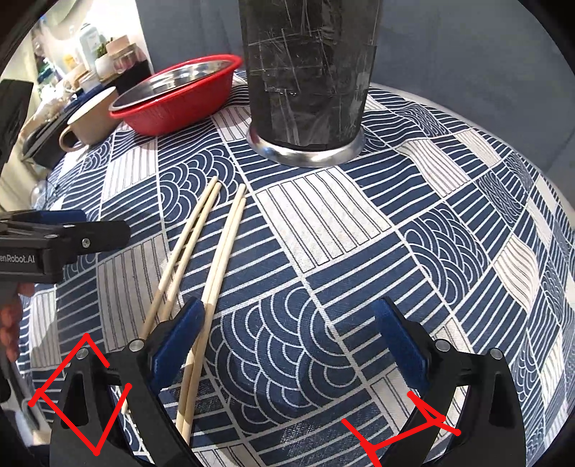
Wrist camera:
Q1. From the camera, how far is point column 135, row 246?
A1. The image puts point column 135, row 246 at a depth of 5.6 inches.

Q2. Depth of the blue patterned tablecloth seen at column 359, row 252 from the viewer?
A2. From where the picture was taken, the blue patterned tablecloth seen at column 359, row 252 is about 5.4 inches away.

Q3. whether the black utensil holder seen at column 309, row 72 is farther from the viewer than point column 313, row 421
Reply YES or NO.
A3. YES

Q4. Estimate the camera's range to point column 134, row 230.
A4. The z-distance from the camera to point column 134, row 230 is 5.9 inches.

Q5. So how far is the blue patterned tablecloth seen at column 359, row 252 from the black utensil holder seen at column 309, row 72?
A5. The blue patterned tablecloth seen at column 359, row 252 and the black utensil holder seen at column 309, row 72 are 4.7 inches apart.

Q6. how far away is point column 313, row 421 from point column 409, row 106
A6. Point column 313, row 421 lies at a distance from point column 409, row 106 of about 14.7 inches.

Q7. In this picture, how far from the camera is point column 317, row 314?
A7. Point column 317, row 314 lies at roughly 4.6 inches from the camera.

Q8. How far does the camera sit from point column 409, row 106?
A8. The scene depth at point column 409, row 106 is 9.8 inches.

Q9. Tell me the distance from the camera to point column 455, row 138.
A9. The scene depth at point column 455, row 138 is 8.6 inches.

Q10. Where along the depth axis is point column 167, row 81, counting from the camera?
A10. In this image, the depth of point column 167, row 81 is roughly 9.1 inches.

